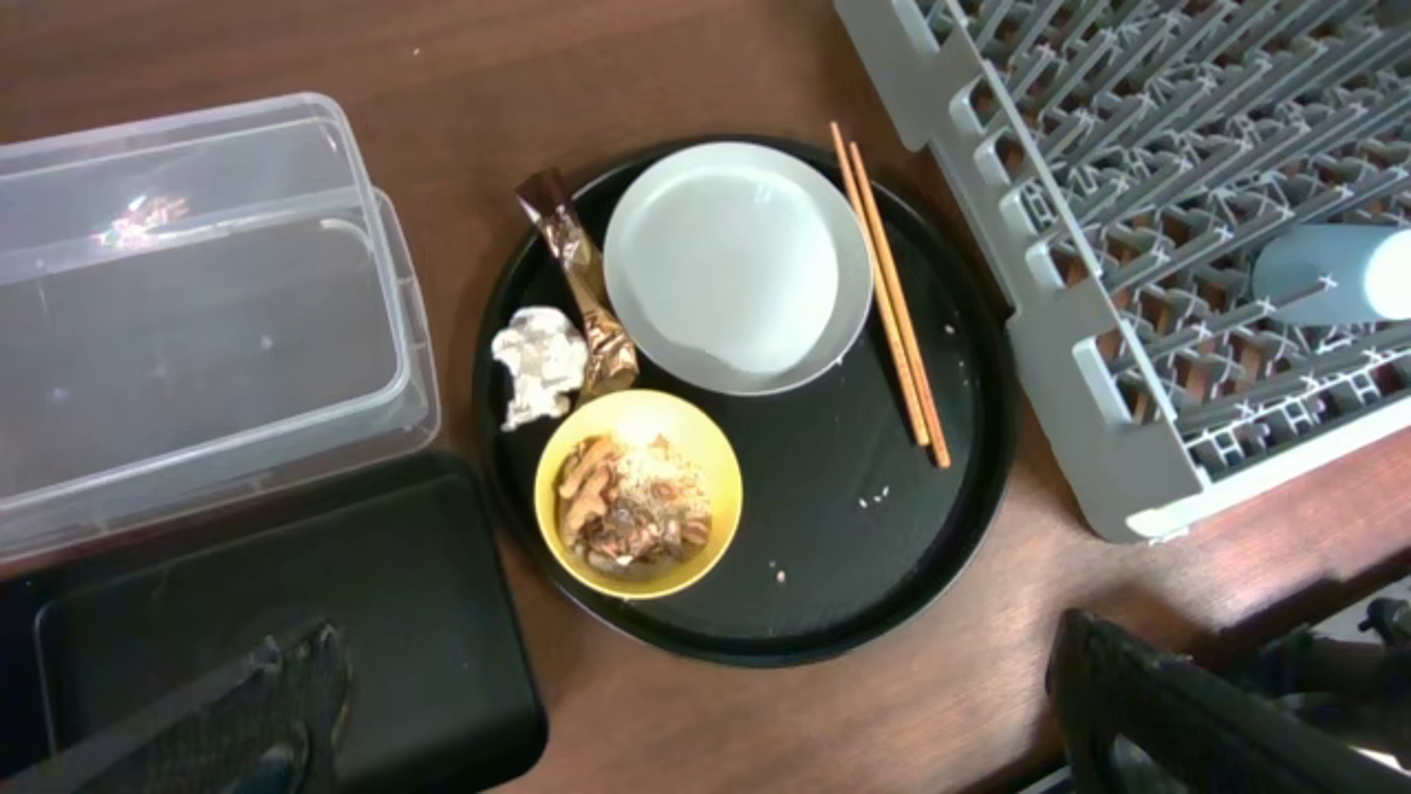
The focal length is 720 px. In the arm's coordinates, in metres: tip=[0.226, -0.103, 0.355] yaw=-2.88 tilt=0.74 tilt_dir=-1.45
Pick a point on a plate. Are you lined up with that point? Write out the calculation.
Plate: at (737, 245)
Spot straight below the gripper: (632, 614)
Offset right in the picture: about 0.066 m
Offset up in the picture: about 0.254 m
Picture right, in the arm's axes = (cos(yaw), sin(yaw)) = (cos(-2.88), sin(-2.88)) = (-0.966, -0.259)
Picture up, in the arm's axes = (-sin(yaw), cos(yaw)) = (0.259, -0.966)
Move = offset right * picture right + offset up * picture up = 0.066 * (-0.966, -0.259) + 0.254 * (0.259, -0.966) = (0.002, -0.262) m
Goal = tip + move = (0.226, -0.103) + (0.002, -0.262) = (0.228, -0.365) m
Length of the move = sqrt(0.002^2 + (-0.262)^2) = 0.262 m
Lined up (within 0.02 m)? 0.262 >= 0.02, so no
